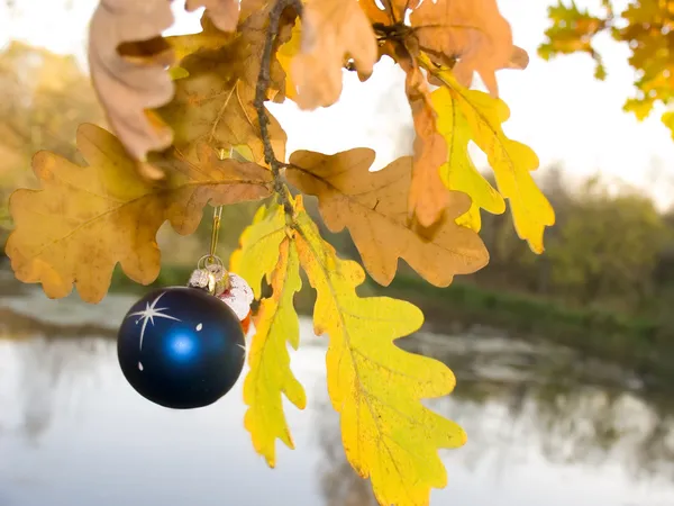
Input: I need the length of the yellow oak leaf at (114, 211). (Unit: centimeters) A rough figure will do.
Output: 12 centimetres
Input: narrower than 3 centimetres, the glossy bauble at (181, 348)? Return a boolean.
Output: false
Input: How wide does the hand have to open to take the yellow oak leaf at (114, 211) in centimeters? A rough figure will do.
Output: 8 centimetres
